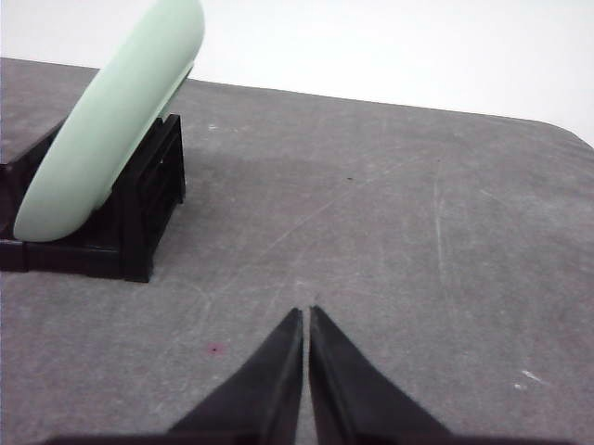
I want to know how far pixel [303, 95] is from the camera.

I'd estimate 684 mm.

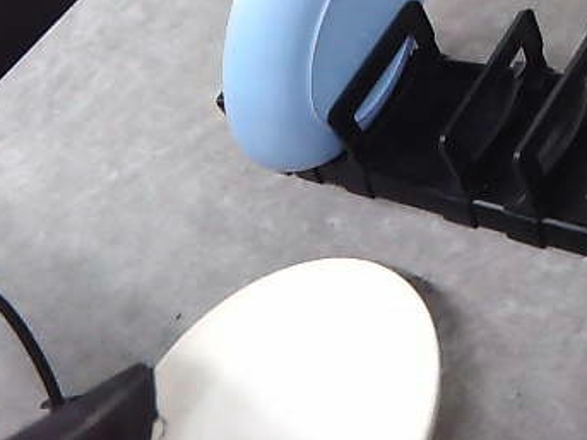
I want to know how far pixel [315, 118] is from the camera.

I'd estimate 462 mm.

